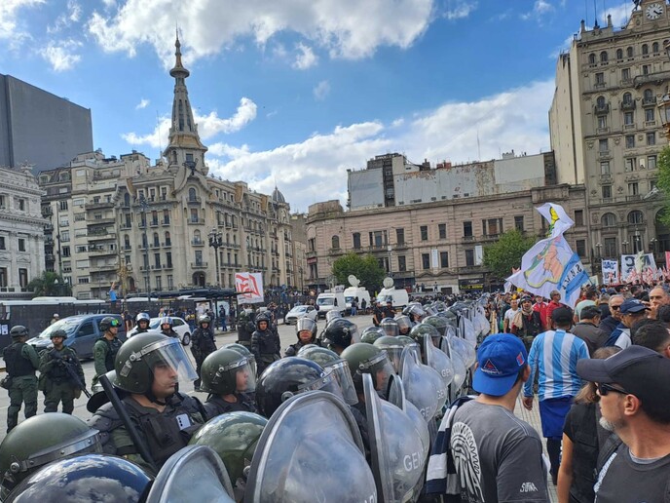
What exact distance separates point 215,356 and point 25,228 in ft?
202

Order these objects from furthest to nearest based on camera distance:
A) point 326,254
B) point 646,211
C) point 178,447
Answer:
point 326,254 > point 646,211 > point 178,447

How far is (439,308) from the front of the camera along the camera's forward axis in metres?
14.4

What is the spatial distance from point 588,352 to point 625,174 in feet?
189

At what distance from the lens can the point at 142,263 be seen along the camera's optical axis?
69.3 metres

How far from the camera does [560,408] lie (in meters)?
4.56

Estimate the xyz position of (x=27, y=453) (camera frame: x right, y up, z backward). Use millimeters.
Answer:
(-1269, -834, -2251)

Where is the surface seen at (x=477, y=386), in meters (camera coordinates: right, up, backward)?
(0.67, -0.63, -2.57)

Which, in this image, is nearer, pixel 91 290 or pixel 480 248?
pixel 480 248

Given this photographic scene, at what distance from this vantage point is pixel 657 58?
53119mm

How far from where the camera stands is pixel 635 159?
5495 centimetres

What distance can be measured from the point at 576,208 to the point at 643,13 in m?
19.7

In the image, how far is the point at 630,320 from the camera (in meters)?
5.37

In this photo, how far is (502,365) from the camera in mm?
2532

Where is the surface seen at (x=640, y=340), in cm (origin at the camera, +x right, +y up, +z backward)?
(194, -57, -350)

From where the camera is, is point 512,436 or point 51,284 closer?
point 512,436

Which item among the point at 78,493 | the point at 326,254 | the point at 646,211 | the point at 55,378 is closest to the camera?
the point at 78,493

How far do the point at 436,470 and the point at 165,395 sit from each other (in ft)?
5.78

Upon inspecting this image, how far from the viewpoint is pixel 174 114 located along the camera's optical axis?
76.2 meters

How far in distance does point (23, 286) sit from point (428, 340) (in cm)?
6128

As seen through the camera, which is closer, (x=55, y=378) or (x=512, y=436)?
(x=512, y=436)

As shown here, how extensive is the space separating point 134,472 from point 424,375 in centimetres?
254

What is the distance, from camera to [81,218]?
73636 millimetres
